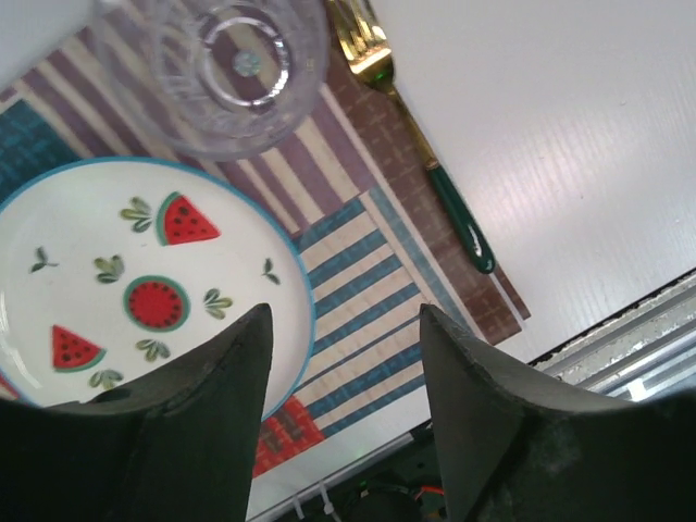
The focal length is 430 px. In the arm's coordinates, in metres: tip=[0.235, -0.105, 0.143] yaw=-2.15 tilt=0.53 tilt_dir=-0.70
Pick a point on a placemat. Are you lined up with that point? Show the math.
Placemat: at (344, 184)
Where the gripper would land: (332, 221)
Gap right in the image ≈ 0.008 m
Gap up in the image ≈ 0.024 m
Image right, in the arm's axes = (cos(yaw), sin(yaw)) = (cos(-2.15), sin(-2.15)) = (-0.547, -0.837)
Image up, in the arm's axes = (-sin(yaw), cos(yaw)) = (0.837, -0.547)
Move = gap right × image right + gap up × image up = 0.008 × (-0.547, -0.837) + 0.024 × (0.837, -0.547) = (0.016, -0.020) m
Target = tip + move = (0.235, -0.105) + (0.016, -0.020) = (0.251, -0.125) m
Length of the move = √(0.016² + (-0.020)²) = 0.026 m
Lined up (within 0.02 m)? 0.026 ≥ 0.02, so no
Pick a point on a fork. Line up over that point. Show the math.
Fork: at (365, 48)
Where the gripper would land: (332, 221)
Gap right in the image ≈ 0.021 m
Gap up in the image ≈ 0.101 m
Image right, in the arm's axes = (cos(yaw), sin(yaw)) = (cos(-2.15), sin(-2.15)) = (-0.547, -0.837)
Image up, in the arm's axes = (-sin(yaw), cos(yaw)) = (0.837, -0.547)
Move = gap right × image right + gap up × image up = 0.021 × (-0.547, -0.837) + 0.101 × (0.837, -0.547) = (0.073, -0.073) m
Target = tip + move = (0.235, -0.105) + (0.073, -0.073) = (0.308, -0.178) m
Length of the move = √(0.073² + (-0.073)²) = 0.103 m
Lined up before moving (within 0.02 m)? 0.103 ≥ 0.02, so no
